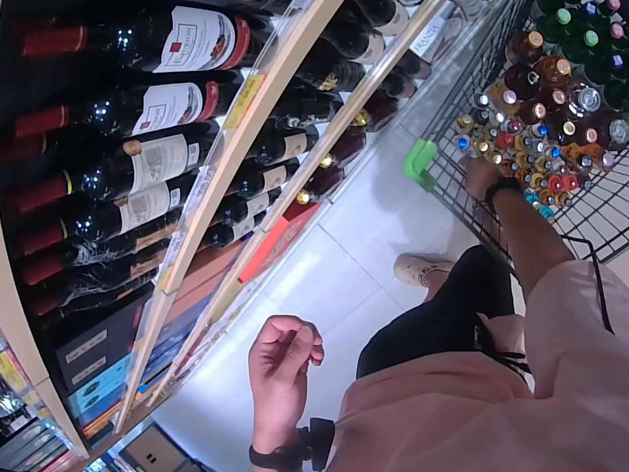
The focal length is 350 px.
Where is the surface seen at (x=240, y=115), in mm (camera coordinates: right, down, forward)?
(-102, -166, 449)

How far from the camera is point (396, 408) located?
1.007 feet

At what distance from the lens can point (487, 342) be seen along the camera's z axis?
42.5 centimetres

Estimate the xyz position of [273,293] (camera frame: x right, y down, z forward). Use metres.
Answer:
(-0.236, 0.331, 1.979)

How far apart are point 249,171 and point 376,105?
0.48 metres

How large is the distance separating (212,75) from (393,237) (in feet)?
3.87

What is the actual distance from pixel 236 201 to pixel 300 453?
59.2 cm

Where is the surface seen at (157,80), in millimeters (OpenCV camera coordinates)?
(-172, -171, 324)

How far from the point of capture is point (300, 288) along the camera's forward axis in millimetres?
1872

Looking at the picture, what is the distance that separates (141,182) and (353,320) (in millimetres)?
1510

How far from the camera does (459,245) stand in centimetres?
138.3

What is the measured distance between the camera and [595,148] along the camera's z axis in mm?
535

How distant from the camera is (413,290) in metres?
1.42

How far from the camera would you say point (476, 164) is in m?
0.60

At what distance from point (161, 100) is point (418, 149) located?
0.39m

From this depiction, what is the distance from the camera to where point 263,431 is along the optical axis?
1.093 ft

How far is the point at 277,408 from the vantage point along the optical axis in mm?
325
